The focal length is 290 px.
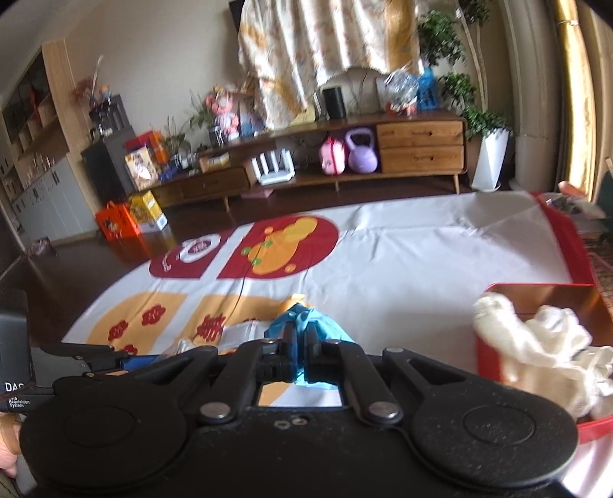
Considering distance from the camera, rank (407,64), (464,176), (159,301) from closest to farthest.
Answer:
(159,301) → (407,64) → (464,176)

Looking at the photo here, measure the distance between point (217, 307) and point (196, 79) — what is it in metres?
1.95

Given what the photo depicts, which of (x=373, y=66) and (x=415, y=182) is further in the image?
(x=415, y=182)

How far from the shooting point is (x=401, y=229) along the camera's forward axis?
48.9 cm

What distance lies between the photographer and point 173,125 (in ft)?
6.34

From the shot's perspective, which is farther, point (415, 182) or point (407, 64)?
point (415, 182)

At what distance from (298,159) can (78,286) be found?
6.275 feet

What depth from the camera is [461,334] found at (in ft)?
0.97

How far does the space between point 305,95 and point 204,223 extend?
1.09m

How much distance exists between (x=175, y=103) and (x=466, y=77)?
2015 millimetres

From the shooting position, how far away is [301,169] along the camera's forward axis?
1835mm

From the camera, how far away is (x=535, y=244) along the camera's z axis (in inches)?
13.43

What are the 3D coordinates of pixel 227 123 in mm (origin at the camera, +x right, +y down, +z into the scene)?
(-511, -943, 1764)

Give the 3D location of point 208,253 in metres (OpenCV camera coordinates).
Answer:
(-0.198, -0.016, 0.590)

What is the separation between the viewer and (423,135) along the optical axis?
1324 millimetres

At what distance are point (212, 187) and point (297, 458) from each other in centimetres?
197.0

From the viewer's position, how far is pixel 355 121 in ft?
4.80

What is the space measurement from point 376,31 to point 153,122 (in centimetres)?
181.8

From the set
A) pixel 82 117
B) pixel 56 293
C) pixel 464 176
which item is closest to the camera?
pixel 464 176

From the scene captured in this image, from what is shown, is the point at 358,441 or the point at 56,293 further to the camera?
the point at 56,293

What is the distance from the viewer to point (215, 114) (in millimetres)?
1730

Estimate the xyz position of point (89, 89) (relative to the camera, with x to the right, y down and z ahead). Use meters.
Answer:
(-1.899, -1.532, 1.667)

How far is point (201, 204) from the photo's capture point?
2156 millimetres
